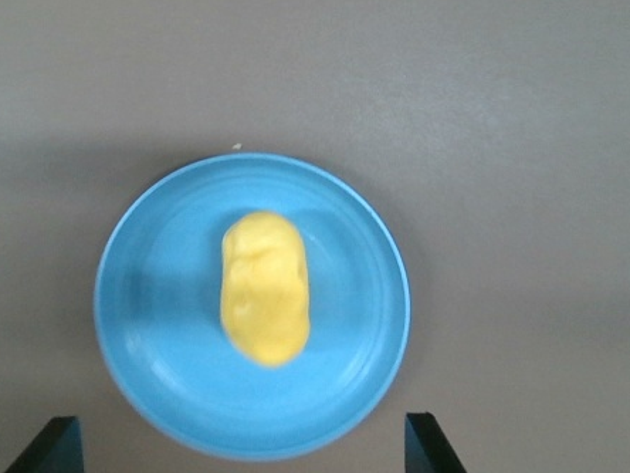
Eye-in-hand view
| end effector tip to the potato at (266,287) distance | 0.154m |
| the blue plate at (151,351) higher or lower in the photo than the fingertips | Higher |
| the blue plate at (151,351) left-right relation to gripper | Left |
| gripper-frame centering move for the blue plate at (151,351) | 0.073m to the left, 0.047m down |
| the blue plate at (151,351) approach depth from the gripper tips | 0.198m |
